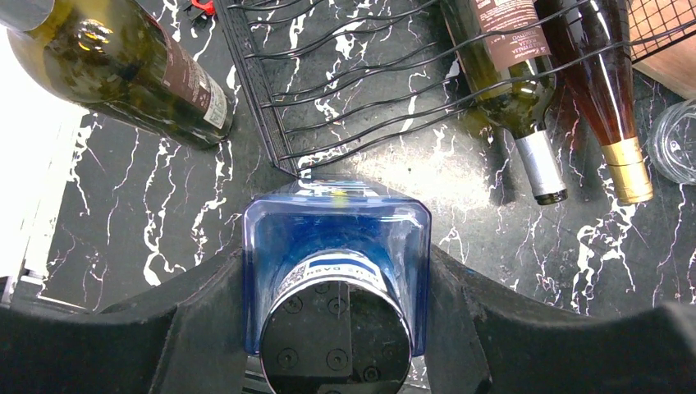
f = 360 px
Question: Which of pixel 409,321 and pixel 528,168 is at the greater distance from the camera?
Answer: Pixel 528,168

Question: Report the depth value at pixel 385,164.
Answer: Around 38.8 cm

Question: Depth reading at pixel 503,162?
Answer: Around 39.1 cm

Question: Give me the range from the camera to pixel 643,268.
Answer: Around 39.1 cm

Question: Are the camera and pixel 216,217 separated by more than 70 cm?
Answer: No

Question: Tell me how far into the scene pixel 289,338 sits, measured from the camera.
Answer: Around 9.3 cm

